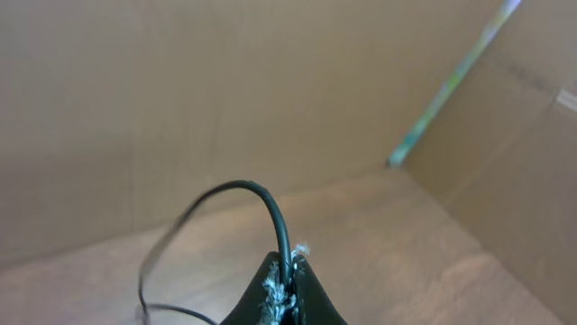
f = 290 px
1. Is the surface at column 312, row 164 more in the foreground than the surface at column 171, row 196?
no
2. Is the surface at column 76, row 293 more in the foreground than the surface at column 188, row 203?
yes
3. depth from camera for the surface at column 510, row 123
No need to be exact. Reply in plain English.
The depth is 79 cm.
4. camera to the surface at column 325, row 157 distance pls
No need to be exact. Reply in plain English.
The depth is 81 cm.
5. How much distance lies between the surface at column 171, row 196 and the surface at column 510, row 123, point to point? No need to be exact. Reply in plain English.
I get 88 cm.
